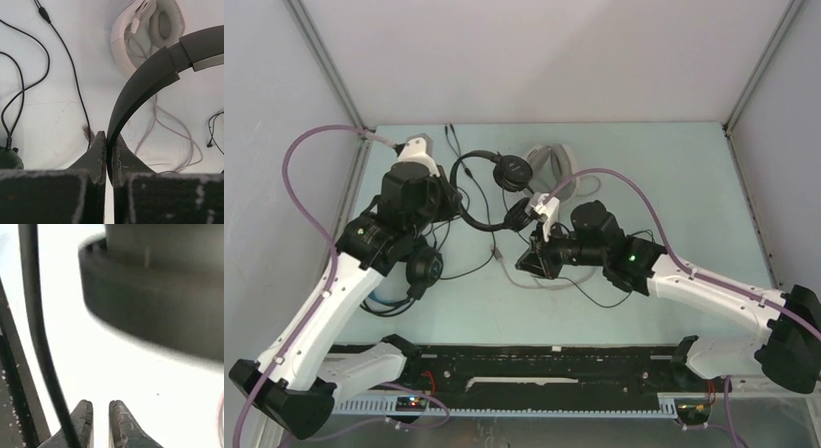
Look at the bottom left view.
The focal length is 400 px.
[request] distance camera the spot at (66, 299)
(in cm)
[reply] Maybe 40.8cm.
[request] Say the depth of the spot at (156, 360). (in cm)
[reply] I'd say 36.0cm.
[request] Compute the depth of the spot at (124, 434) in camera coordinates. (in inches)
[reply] 4.1in, roughly.
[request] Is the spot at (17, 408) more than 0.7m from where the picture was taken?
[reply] No
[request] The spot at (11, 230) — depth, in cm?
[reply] 46.4cm from the camera.
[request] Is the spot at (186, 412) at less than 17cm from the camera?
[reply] No
